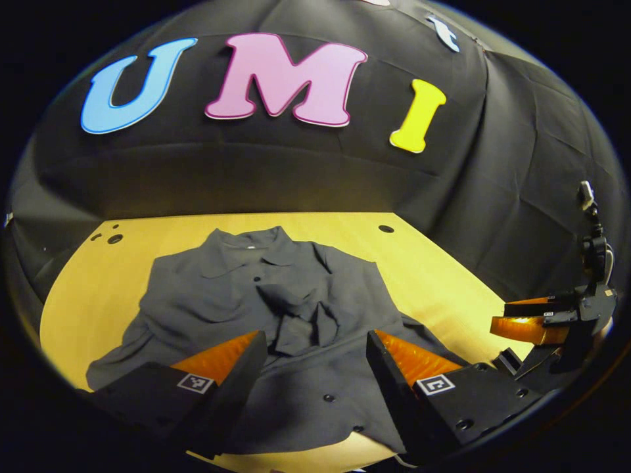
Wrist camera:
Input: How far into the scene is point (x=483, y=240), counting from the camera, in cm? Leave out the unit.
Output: 57.3
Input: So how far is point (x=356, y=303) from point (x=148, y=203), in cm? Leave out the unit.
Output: 63.7
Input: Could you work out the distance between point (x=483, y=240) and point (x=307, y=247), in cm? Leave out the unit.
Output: 61.7
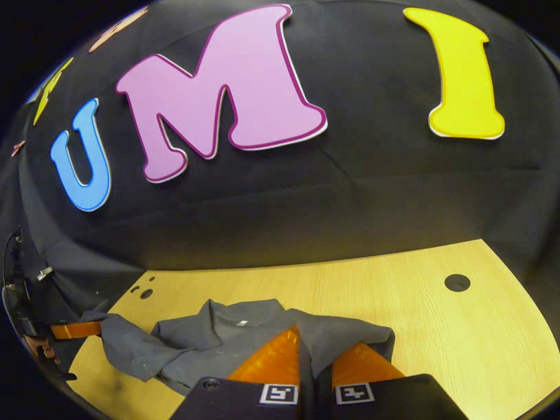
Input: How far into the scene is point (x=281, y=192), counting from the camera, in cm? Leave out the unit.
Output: 37.5
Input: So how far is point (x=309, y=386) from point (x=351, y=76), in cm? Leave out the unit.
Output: 35.4
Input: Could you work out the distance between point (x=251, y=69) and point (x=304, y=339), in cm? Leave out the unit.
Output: 35.4
